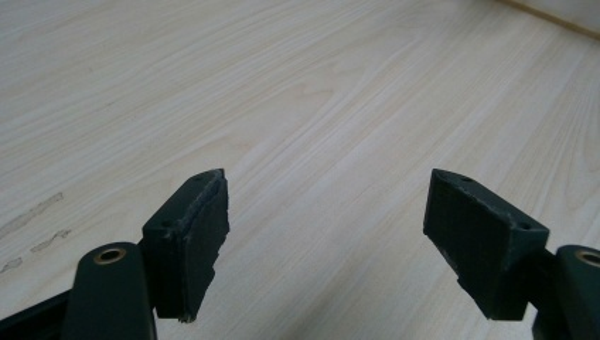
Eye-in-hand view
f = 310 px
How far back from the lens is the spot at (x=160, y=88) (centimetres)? That's 23.7 centimetres.
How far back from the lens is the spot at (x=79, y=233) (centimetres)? It's about 16.5 centimetres away.
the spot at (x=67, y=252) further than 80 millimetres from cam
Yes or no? yes
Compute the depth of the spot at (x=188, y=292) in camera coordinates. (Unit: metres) It's about 0.071 metres away.
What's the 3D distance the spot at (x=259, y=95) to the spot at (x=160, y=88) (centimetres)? They're about 7.8 centimetres apart.
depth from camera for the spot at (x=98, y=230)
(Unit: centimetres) Roughly 16.6 centimetres from the viewpoint.
